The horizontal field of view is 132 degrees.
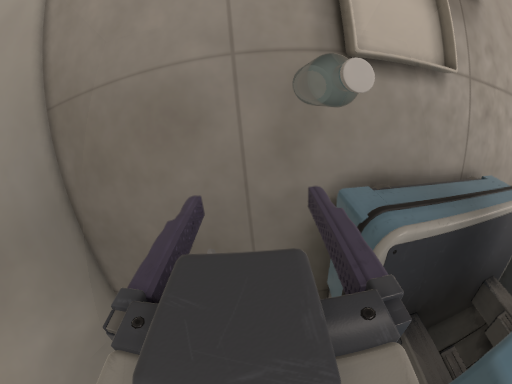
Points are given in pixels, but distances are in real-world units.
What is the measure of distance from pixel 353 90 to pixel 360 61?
0.033 m

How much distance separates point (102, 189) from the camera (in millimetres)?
451

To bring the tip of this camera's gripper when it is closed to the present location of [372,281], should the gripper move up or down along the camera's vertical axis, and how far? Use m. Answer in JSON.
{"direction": "down", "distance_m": 0.027}

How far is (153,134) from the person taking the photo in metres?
0.404

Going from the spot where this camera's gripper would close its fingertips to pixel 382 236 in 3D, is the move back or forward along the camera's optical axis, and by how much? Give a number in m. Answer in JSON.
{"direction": "forward", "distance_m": 0.093}

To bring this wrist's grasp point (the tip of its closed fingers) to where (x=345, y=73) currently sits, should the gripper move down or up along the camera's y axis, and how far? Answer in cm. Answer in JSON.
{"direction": "up", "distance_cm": 12.4}

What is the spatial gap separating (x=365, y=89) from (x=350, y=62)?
0.032 metres

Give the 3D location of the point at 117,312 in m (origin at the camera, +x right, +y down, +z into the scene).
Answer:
(-0.052, 0.045, 0.063)

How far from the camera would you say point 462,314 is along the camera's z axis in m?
0.344

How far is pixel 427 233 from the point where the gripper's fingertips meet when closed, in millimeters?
255

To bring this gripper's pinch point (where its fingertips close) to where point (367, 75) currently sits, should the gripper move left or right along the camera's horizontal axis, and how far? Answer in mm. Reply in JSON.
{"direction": "right", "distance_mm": 115}

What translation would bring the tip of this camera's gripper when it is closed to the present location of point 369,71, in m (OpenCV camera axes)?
(0.117, -0.130, 0.015)

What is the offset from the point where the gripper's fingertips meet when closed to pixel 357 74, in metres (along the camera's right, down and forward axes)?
(0.103, -0.125, 0.017)

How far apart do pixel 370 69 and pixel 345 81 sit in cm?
3.3

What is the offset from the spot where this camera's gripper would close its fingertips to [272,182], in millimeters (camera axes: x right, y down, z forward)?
(34, -26, 278)

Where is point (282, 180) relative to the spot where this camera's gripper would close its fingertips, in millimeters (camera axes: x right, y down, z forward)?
(54, -30, 276)

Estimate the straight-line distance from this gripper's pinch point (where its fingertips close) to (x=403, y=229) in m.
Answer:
0.213

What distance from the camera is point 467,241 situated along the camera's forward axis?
252 millimetres

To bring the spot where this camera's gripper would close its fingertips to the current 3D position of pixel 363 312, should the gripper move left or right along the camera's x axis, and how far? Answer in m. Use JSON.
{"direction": "right", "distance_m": 0.031}

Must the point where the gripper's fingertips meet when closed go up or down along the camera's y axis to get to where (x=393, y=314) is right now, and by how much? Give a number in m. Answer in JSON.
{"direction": "down", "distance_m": 0.035}
